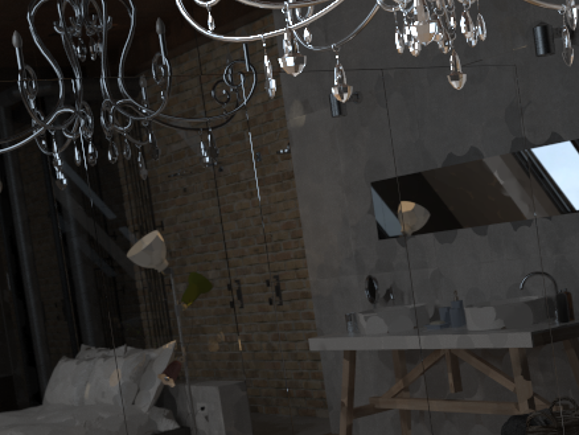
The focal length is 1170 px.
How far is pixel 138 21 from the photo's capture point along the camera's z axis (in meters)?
4.25

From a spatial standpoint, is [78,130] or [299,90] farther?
[299,90]

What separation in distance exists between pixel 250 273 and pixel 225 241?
0.15 m

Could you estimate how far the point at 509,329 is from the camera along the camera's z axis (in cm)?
504

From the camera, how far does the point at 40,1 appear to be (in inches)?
160

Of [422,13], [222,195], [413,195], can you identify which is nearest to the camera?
[422,13]

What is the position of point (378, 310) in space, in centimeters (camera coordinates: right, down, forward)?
(36, 37, 468)

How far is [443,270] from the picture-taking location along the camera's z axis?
4875 millimetres

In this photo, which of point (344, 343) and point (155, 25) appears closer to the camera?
point (155, 25)

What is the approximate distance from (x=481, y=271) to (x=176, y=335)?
1469 millimetres

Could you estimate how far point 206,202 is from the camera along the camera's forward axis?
4.32 m

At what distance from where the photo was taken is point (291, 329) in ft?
14.6

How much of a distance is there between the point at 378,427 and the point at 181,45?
1655mm

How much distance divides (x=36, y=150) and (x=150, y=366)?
0.83 m

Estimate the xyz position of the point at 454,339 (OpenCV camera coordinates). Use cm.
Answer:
(69, 51, 487)

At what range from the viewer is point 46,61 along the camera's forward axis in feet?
13.3

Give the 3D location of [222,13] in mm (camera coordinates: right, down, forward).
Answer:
(-241, -746, 4435)

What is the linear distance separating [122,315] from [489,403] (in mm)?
1725

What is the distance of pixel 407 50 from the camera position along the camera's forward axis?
4.88 metres

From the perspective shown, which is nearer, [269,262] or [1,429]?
[1,429]

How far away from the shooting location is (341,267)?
181 inches

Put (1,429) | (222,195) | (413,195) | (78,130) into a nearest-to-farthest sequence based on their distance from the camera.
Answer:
(1,429)
(78,130)
(222,195)
(413,195)

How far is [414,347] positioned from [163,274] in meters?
1.15
